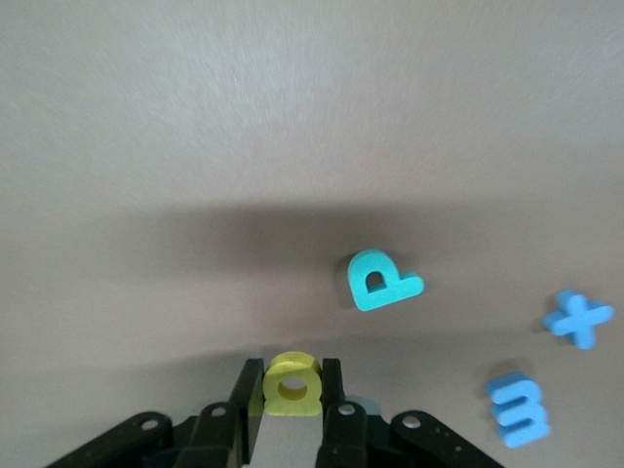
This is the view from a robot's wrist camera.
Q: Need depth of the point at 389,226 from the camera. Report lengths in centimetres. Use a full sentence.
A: Measured from the camera, the point at 389,226 is 16.8 cm away.
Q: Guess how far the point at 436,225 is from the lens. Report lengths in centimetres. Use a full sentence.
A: The depth of the point at 436,225 is 17.0 cm.
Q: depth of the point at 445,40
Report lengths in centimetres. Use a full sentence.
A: In camera coordinates, the point at 445,40 has a depth of 15.4 cm.
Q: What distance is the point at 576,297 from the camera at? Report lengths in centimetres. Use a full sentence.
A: The range from the camera to the point at 576,297 is 17.6 cm.
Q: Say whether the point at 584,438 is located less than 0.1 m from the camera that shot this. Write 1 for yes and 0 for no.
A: 0
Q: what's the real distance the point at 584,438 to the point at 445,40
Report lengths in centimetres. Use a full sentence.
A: The distance from the point at 584,438 to the point at 445,40 is 21.6 cm.
